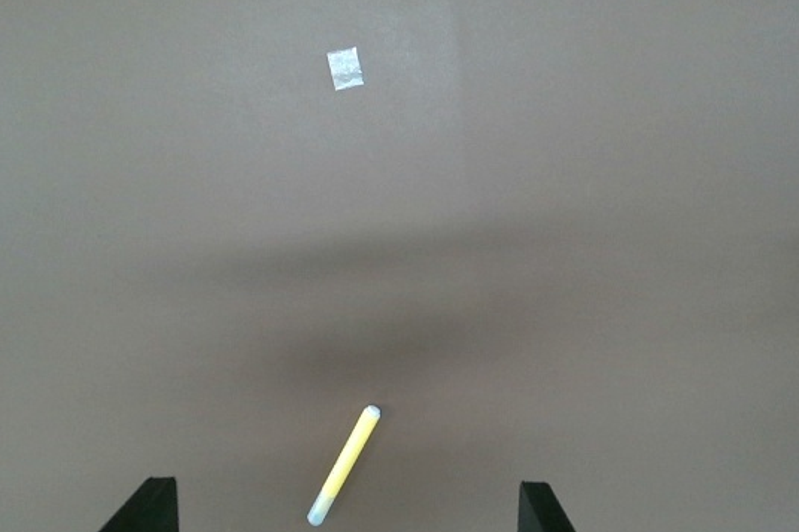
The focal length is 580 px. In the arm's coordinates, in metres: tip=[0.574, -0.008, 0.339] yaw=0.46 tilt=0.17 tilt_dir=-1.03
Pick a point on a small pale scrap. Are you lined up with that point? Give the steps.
Small pale scrap: pixel (343, 60)
Where the gripper would land: (368, 245)
Gap right in the image ~ -0.016 m
Gap up in the image ~ 0.152 m
Image right, in the arm's axes = (cos(yaw), sin(yaw)) = (cos(0.46), sin(0.46)) = (0.896, 0.444)
Image up, in the arm's axes = (-sin(yaw), cos(yaw)) = (-0.444, 0.896)
Move = gap right * image right + gap up * image up = -0.016 * (0.896, 0.444) + 0.152 * (-0.444, 0.896) = (-0.082, 0.129) m
New position = tip + move = (0.574, -0.008) + (-0.082, 0.129) = (0.492, 0.121) m
Distance to move = sqrt((-0.082)**2 + 0.129**2) = 0.153 m
Lined up (within 0.02 m)? 0.153 >= 0.02, so no
